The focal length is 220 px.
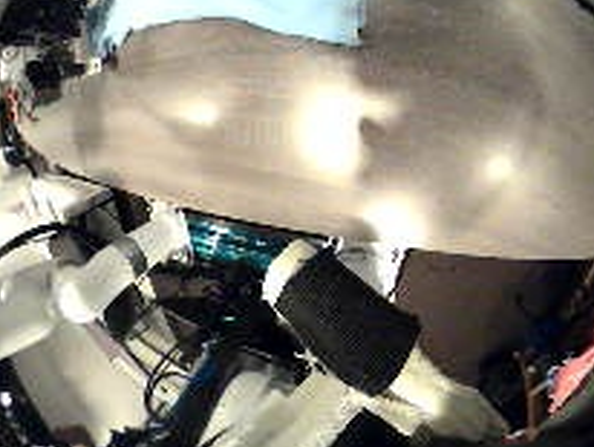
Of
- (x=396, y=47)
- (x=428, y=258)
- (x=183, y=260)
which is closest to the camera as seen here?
(x=396, y=47)

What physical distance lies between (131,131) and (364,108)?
38.6 centimetres

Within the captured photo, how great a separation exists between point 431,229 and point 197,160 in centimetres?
33.1

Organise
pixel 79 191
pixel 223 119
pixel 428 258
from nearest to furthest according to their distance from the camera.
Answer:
pixel 223 119
pixel 428 258
pixel 79 191

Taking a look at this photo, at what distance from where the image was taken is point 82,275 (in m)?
0.272

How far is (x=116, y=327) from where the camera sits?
1184mm

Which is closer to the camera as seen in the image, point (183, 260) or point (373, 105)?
point (373, 105)

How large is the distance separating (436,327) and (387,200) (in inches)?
60.47

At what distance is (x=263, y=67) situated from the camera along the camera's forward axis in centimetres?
21.0

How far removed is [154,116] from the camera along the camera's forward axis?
277mm

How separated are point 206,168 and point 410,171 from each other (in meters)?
0.271

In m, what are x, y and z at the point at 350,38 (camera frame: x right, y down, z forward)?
(0.058, -0.176, 0.167)

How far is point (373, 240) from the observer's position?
277 millimetres

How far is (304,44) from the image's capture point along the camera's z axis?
0.188 metres

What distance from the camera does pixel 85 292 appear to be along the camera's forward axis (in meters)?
0.260

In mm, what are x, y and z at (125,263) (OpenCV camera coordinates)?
(-346, 90, 358)

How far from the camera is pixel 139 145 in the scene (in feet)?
1.027

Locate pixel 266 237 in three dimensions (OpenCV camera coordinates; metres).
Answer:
(-0.061, 0.030, 0.441)

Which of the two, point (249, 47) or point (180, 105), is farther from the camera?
point (180, 105)

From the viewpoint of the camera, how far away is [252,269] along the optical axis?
0.495 metres

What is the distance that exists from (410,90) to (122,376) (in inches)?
212.72

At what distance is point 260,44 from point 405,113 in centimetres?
17.5

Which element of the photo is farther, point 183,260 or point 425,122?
point 183,260
